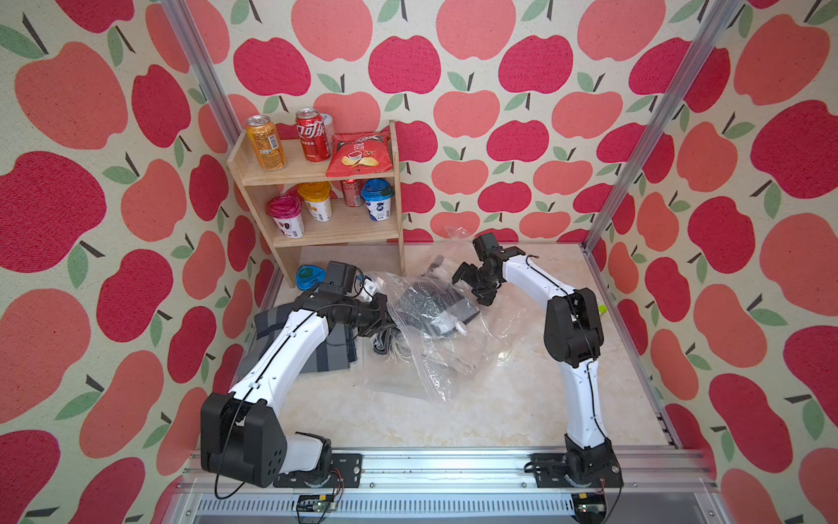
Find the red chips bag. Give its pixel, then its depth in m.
(368, 153), 0.786 m
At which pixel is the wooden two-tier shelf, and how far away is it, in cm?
(297, 206), 89.6 cm
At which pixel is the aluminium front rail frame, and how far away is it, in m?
(687, 493), 0.739 m
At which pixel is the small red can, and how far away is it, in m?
(351, 188), 0.981 m
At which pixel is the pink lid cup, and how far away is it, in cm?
(285, 209), 88.2 cm
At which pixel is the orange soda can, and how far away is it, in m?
(268, 149), 0.752 m
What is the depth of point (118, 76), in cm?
57.4
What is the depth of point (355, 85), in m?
0.85
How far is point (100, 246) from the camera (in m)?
0.54
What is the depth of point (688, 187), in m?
0.81
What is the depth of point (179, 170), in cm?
72.3
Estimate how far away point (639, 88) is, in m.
0.85
